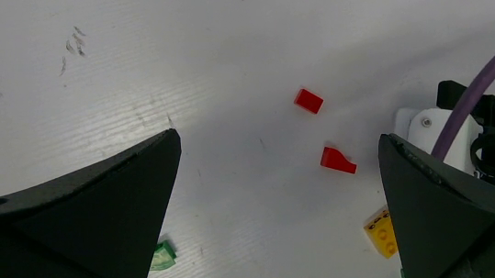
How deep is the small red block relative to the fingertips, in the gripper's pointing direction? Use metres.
0.138
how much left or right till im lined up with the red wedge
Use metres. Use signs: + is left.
-0.049
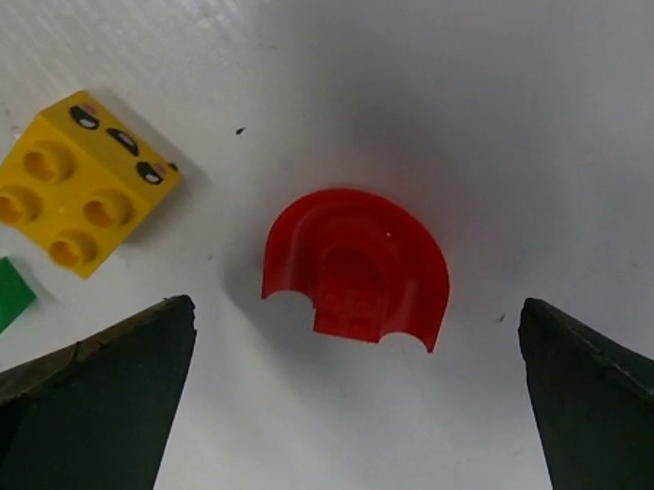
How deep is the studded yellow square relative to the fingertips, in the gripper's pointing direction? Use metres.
0.011
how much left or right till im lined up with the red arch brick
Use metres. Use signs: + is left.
-0.001
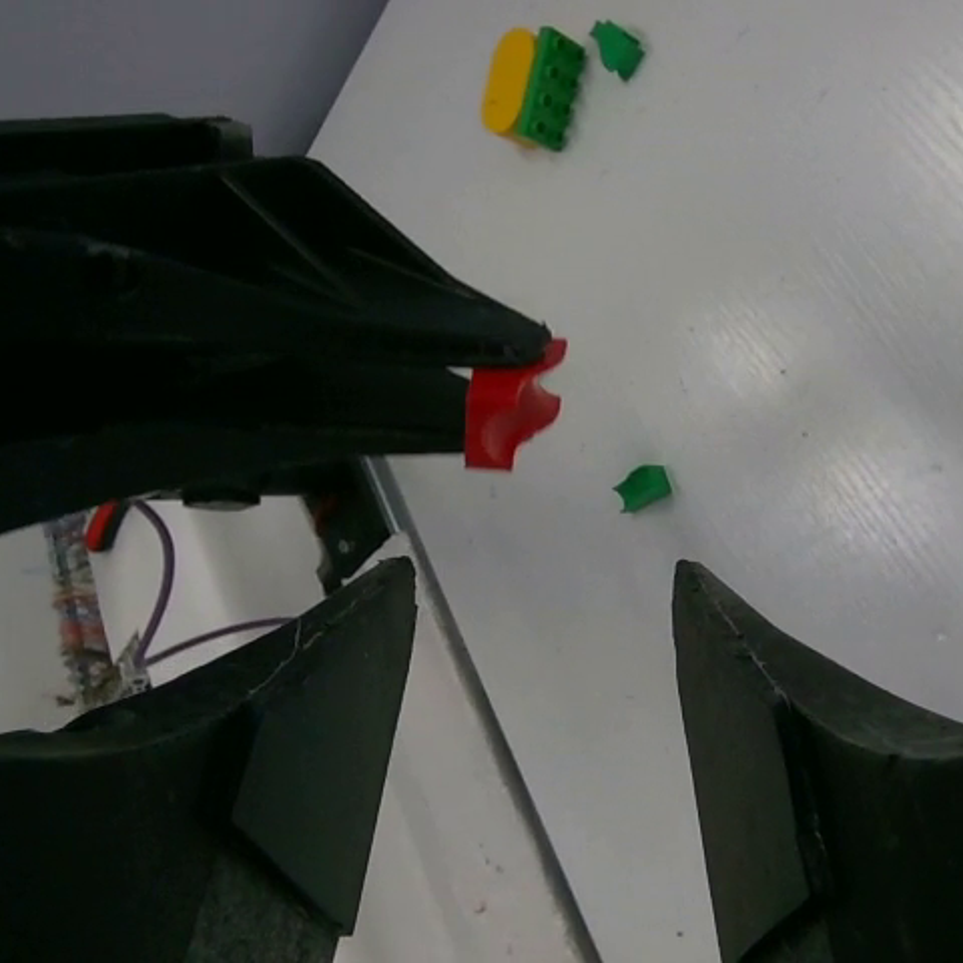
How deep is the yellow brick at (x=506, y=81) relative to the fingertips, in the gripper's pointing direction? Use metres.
0.415
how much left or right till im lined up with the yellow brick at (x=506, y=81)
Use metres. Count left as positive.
0.037
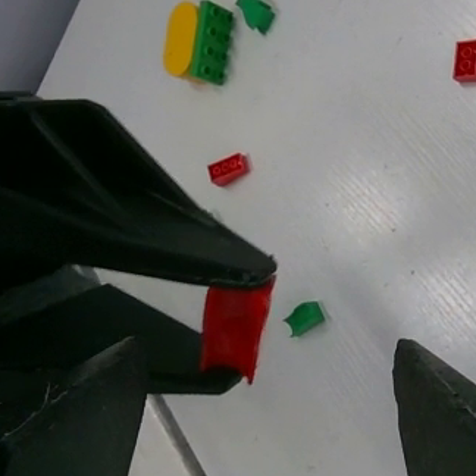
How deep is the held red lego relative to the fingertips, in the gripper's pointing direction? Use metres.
0.008
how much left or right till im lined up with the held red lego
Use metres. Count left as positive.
0.009
